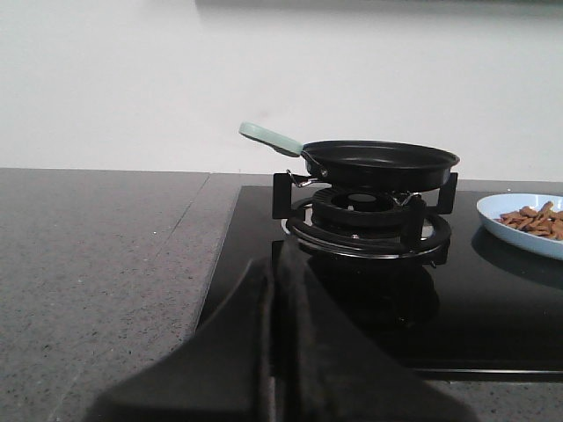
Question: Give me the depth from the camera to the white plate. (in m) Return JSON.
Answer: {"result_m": 0.512}

